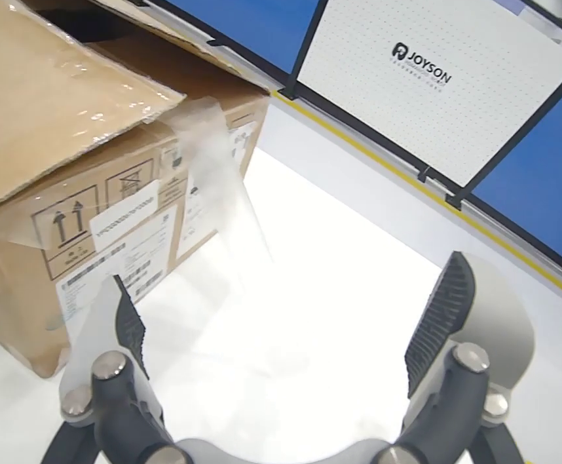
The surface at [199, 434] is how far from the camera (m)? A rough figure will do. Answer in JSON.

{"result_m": 0.23}

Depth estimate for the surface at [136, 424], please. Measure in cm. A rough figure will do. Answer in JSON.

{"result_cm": 7}

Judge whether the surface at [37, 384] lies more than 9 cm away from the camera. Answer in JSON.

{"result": true}

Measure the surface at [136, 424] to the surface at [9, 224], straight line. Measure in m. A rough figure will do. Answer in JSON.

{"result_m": 0.12}

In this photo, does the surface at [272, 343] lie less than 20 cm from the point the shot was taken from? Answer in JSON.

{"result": false}

